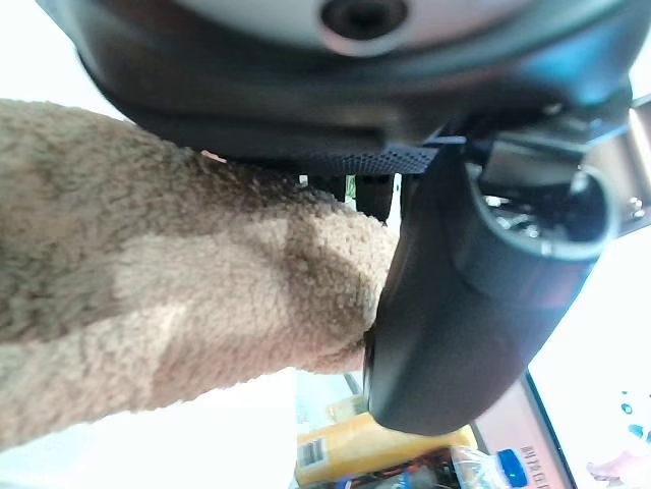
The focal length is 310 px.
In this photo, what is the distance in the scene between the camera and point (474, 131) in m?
0.052

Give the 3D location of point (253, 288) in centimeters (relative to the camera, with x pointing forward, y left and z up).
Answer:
(7.2, 2.1, -0.7)

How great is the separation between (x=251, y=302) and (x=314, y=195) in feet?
0.113

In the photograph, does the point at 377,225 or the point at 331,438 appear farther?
the point at 331,438

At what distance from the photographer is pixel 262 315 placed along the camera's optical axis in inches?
2.90

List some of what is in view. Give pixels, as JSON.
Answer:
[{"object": "brown cloth", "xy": [153, 307]}]

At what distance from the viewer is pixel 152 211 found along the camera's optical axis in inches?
2.56

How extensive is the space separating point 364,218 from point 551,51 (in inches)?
2.40

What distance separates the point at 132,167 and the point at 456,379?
8.1 cm

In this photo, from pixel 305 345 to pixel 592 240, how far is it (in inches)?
2.52

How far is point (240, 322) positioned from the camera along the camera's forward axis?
0.071 metres

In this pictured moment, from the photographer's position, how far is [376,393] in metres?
0.077

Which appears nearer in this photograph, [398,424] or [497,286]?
[497,286]

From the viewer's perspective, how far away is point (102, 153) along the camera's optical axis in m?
0.062

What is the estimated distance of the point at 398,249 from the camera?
0.069 m

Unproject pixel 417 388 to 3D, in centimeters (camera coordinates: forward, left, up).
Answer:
(6.9, -1.7, -2.9)

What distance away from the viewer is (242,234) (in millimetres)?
74
